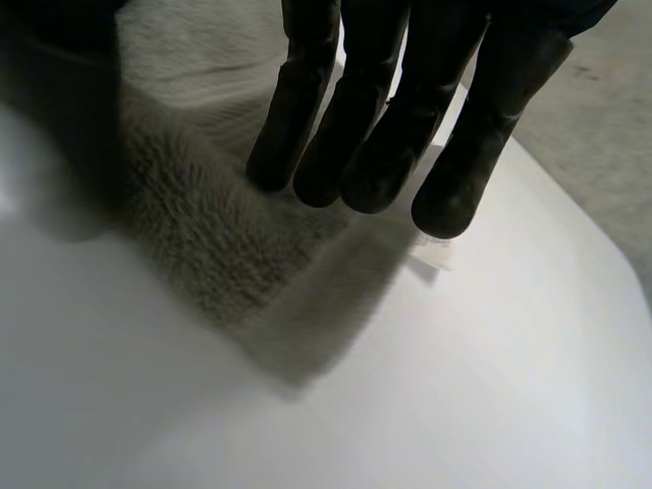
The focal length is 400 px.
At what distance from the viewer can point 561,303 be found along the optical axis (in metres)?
0.328

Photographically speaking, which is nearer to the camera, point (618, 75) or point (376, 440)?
point (376, 440)

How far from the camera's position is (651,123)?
474mm

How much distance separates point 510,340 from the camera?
0.251 meters

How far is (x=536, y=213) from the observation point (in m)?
0.423

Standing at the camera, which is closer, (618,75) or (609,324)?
(609,324)

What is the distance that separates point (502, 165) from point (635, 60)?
20.1cm

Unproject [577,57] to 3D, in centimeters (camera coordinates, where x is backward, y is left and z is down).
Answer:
(-48.2, -30.9, -22.3)

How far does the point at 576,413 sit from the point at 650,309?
0.328 m

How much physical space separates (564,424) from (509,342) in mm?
58

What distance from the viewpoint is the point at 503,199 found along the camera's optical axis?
39.0cm

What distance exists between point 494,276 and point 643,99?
1.220 feet

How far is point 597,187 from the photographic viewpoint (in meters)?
0.525

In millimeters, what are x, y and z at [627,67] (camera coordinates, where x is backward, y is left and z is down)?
(-465, -356, -203)

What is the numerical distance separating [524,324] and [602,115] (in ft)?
1.220

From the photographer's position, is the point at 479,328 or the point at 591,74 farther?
the point at 591,74

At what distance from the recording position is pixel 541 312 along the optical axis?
29.7 centimetres

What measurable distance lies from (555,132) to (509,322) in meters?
0.375

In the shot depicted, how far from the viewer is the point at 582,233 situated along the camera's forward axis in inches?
18.78

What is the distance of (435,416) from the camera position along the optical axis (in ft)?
0.602

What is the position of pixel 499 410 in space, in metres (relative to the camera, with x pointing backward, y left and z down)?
(-0.213, -0.095, 0.090)

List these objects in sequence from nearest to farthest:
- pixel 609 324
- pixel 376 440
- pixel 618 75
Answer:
pixel 376 440 < pixel 609 324 < pixel 618 75

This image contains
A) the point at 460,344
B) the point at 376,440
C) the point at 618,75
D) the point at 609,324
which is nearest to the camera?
the point at 376,440
